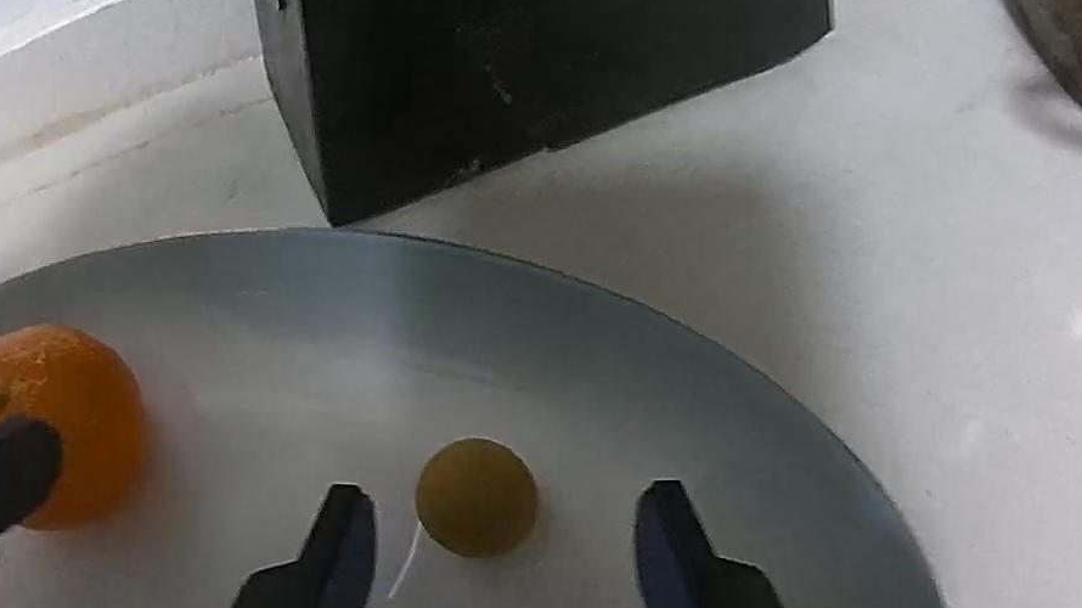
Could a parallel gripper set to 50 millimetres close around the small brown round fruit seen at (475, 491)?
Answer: yes
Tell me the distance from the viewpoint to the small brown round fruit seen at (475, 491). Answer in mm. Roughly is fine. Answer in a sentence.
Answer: The small brown round fruit seen at (475, 491) lies at roughly 136 millimetres from the camera.
